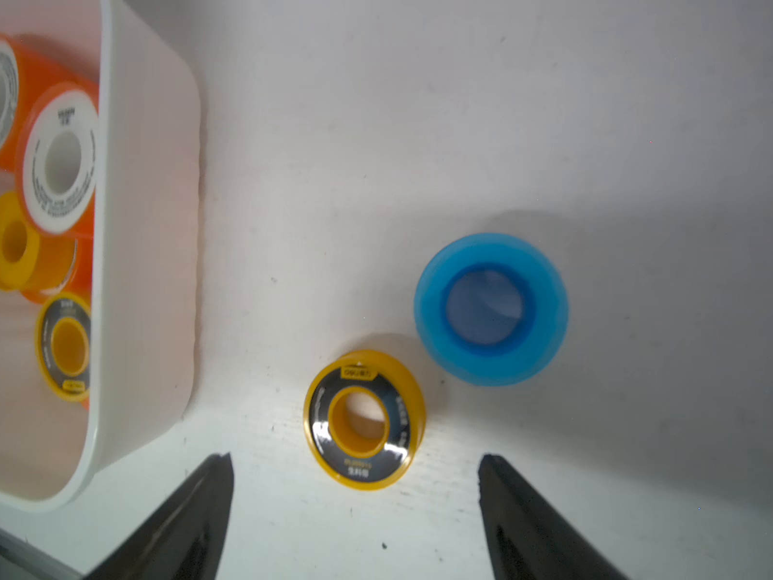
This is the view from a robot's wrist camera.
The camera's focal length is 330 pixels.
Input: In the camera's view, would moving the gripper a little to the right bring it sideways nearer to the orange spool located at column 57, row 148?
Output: no
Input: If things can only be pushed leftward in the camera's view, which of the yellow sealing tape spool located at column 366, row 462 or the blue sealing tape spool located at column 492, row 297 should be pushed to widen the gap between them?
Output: the yellow sealing tape spool
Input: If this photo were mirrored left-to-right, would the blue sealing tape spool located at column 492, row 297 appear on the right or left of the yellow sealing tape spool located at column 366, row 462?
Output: left
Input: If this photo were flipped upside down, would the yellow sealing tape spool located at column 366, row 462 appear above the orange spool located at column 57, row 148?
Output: yes
